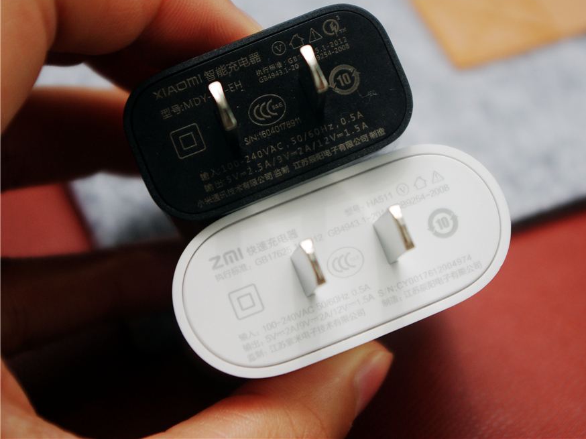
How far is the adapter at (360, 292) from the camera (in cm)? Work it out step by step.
Endpoints: (178, 325), (502, 195)
Actual span ≈ 5.3 cm
Span in pixels = √((502 - 178)² + (325 - 195)²) = 349 px
Focal length ≈ 1530 px
Distance = focal length × actual span / span in pixels = 1530 × 5.3 / 349 = 23.2 cm
